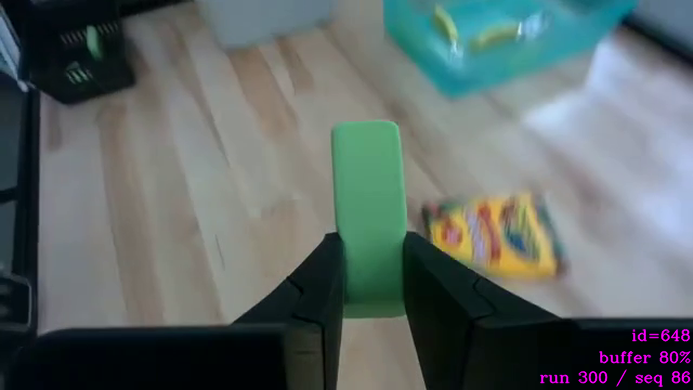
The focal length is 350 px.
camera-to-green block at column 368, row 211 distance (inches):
4
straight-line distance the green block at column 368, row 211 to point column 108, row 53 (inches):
21
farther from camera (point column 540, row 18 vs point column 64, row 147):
point column 540, row 18
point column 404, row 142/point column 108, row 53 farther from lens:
point column 108, row 53
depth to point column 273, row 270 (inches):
12
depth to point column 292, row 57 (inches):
18
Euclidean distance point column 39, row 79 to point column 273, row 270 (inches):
13
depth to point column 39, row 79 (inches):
15
